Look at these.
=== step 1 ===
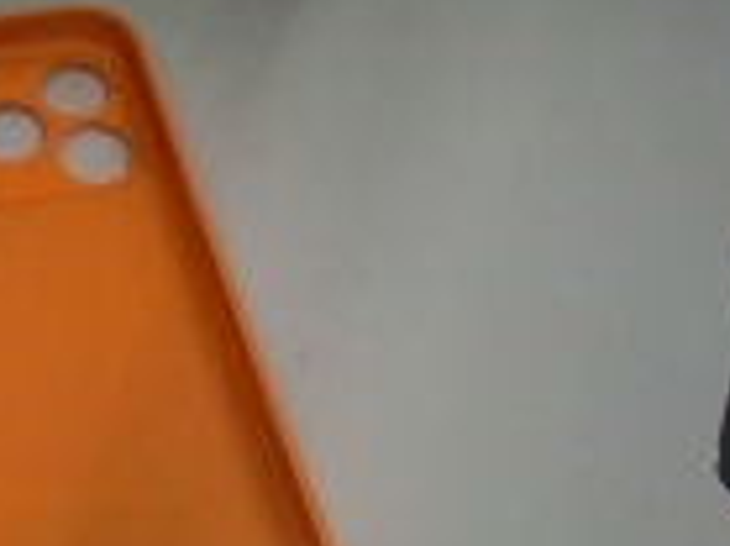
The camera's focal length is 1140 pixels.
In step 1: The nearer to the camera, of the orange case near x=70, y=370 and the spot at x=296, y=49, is the orange case near x=70, y=370.
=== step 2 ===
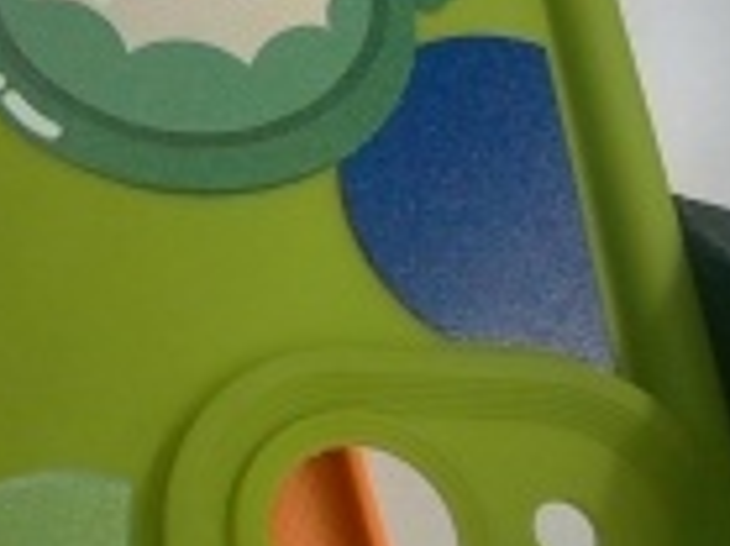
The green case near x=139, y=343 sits 0.073 meters from the camera.
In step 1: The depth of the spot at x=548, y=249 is 0.274 meters.
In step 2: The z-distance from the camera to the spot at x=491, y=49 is 0.092 meters.
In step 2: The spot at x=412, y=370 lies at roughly 0.077 meters from the camera.
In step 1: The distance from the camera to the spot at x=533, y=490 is 0.238 meters.
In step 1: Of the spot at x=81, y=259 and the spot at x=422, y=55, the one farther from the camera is the spot at x=422, y=55.
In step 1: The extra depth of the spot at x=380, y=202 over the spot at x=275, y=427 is 0.048 meters.
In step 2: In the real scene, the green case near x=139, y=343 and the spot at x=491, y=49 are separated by 0.037 meters, point to point.
